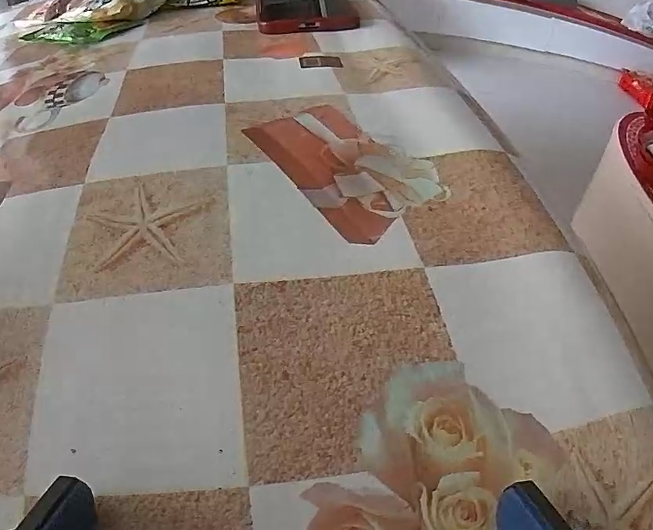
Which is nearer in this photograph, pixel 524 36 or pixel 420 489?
pixel 420 489

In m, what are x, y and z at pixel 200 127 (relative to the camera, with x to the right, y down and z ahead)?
(-0.060, -0.068, 0.223)

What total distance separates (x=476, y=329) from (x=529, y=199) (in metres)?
0.078

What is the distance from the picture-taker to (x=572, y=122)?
156.1 cm

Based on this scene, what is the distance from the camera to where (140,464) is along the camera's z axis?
0.108 m

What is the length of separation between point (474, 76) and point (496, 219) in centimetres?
173.6

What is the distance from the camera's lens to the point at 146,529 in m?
0.096

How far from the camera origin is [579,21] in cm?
182.7

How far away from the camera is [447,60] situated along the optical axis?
1.752m

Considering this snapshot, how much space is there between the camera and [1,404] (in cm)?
11.5

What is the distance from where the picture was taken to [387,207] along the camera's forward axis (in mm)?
183

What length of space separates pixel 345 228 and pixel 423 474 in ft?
0.304

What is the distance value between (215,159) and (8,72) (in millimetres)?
245

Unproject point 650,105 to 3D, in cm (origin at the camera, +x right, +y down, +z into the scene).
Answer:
(157.2, -84.5, 188.0)

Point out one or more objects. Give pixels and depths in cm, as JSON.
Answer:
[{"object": "red phone", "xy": [305, 3], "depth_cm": 35.5}]

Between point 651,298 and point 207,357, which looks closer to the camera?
point 207,357

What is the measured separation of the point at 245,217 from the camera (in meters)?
0.177

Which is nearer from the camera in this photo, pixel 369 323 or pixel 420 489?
pixel 420 489
